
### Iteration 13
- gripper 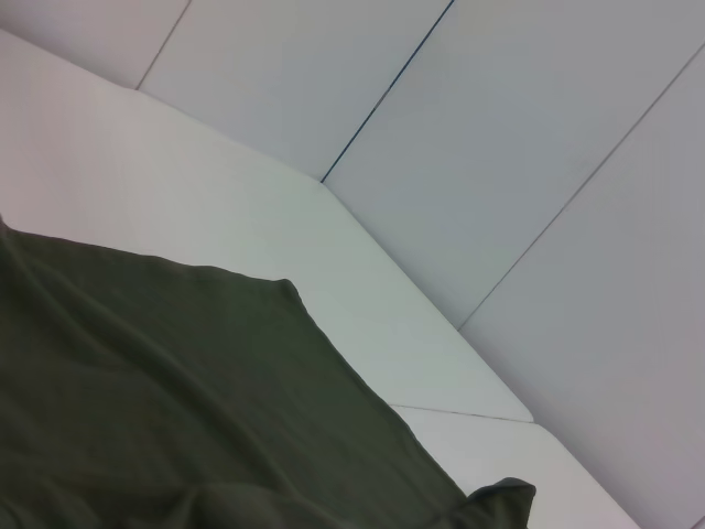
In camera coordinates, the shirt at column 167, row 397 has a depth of 38.9 centimetres.

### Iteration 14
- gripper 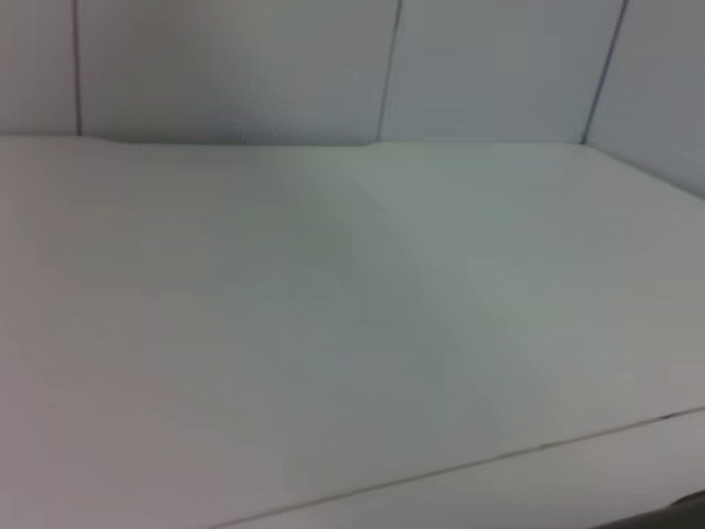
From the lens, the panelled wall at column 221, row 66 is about 79.8 centimetres away.
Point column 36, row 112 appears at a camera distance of 73.3 centimetres.

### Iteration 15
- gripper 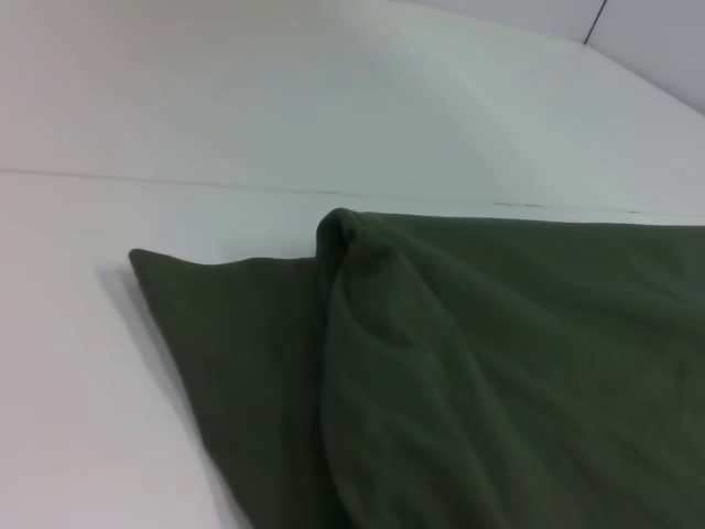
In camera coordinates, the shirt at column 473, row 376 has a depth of 30.6 centimetres.
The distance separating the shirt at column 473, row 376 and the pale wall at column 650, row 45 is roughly 99.5 centimetres.
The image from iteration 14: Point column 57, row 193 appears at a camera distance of 63.8 centimetres.

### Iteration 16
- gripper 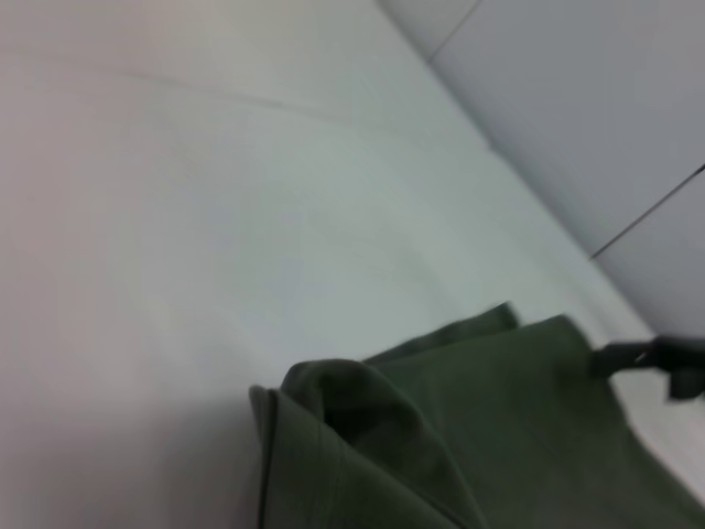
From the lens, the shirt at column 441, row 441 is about 37.4 centimetres away.
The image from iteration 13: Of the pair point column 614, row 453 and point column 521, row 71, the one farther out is point column 521, row 71.
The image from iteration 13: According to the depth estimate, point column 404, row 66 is 113.9 centimetres from the camera.
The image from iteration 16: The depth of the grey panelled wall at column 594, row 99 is 90.1 centimetres.
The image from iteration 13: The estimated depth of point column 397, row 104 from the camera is 114.0 centimetres.
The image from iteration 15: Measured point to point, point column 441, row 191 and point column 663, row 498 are 27.0 centimetres apart.
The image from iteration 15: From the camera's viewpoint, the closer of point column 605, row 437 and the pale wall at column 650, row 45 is point column 605, row 437.
